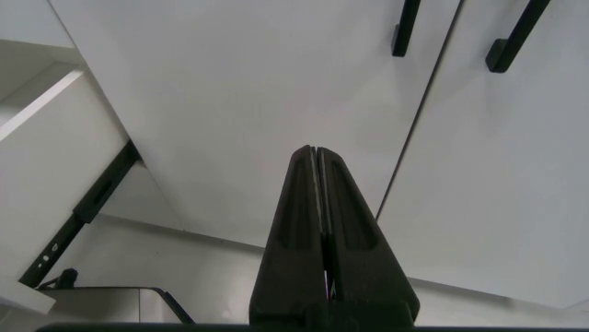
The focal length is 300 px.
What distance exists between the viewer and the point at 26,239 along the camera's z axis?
0.360 m

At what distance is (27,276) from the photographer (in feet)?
1.212
